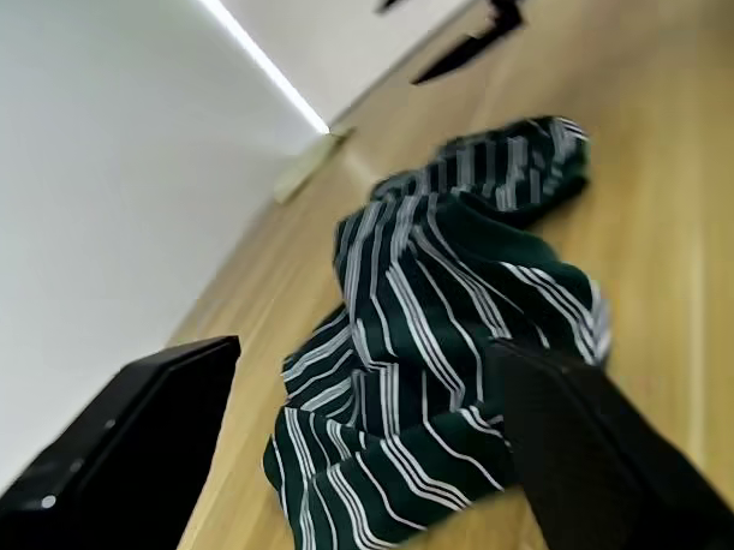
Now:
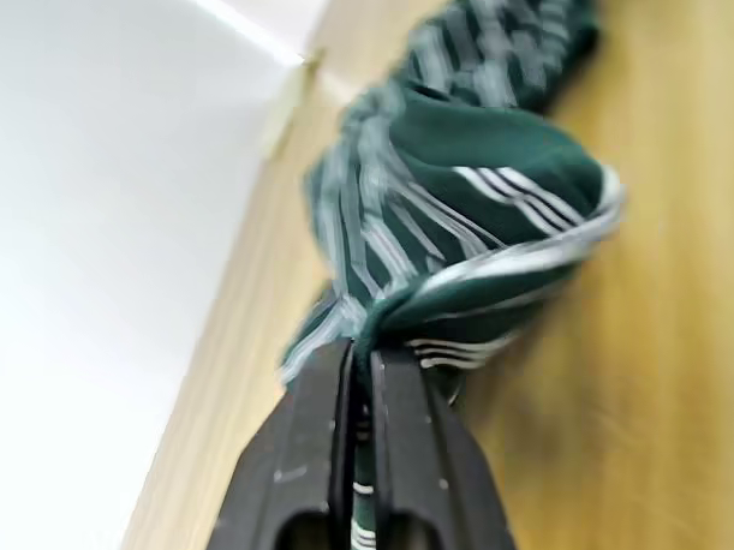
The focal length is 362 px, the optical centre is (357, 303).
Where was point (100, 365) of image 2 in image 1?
[62, 363]
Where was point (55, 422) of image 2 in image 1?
[1, 413]
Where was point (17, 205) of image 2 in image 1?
[26, 193]
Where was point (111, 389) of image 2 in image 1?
[66, 390]
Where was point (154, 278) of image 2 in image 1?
[139, 288]
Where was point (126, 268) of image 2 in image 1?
[115, 273]
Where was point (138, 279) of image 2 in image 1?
[124, 286]
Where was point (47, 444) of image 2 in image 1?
out of view
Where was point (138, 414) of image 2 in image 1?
hidden
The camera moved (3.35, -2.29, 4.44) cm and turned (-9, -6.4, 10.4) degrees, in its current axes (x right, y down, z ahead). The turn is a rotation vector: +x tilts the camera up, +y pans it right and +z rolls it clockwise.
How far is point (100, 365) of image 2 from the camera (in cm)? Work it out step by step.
In image 1: (62, 363)
Lens distortion: small
Without the rotation = (62, 363) rotated by (9, 6.4, -10.4) degrees = (138, 347)
Parallax in x = 138 - 100 = 38 px
Pixels from centre = 138 - 357 = -219 px
Depth = (focal length × move right - pixels from centre × move ahead) / parallax = (362 × 3.35 - (-219) × 4.44) / 38 = (1212.7 - (-972.36)) / 38 = 2185.06 / 38 = 57.5 cm
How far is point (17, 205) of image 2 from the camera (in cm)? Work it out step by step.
In image 1: (26, 193)
Lens distortion: small
Without the rotation = (26, 193) rotated by (9, 6.4, -10.4) degrees = (63, 198)
Parallax in x = 63 - 17 = 46 px
Pixels from centre = 63 - 357 = -294 px
Depth = (focal length × move right - pixels from centre × move ahead) / parallax = (362 × 3.35 - (-294) × 4.44) / 46 = (1212.7 - (-1305.36)) / 46 = 2518.06 / 46 = 54.7 cm
